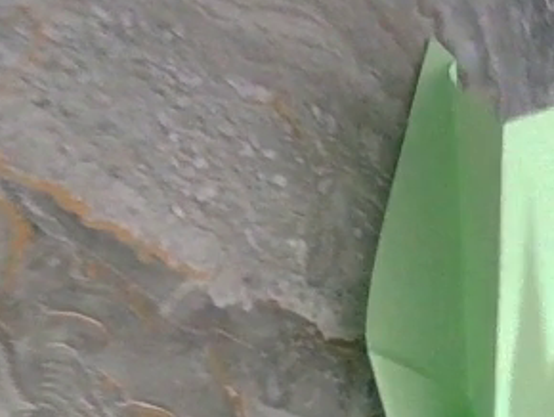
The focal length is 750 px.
1. Please compute the straight-line distance between the spot at pixel 14,251 and the spot at pixel 251,64. [inches] A rough figure will do. Reply in plain English.
Somewhere around 3 inches.
2. In this photo, does the spot at pixel 436,373 lie less than 5.4 inches from the point the shot was taken from? Write 1 for yes and 0 for no.
0
3. Compare the spot at pixel 39,314 with the spot at pixel 251,64: which one is closer to the camera? Reply in plain English.
The spot at pixel 39,314 is in front.
4. What is the Euclidean distance between the spot at pixel 214,345 and the spot at pixel 16,347 in inches? A rough figure will do. Reply in plain English.
About 2 inches apart.
5. Is it the spot at pixel 214,345 or the spot at pixel 14,251 that's closer to the camera? Reply in plain English.
Should be the spot at pixel 14,251.
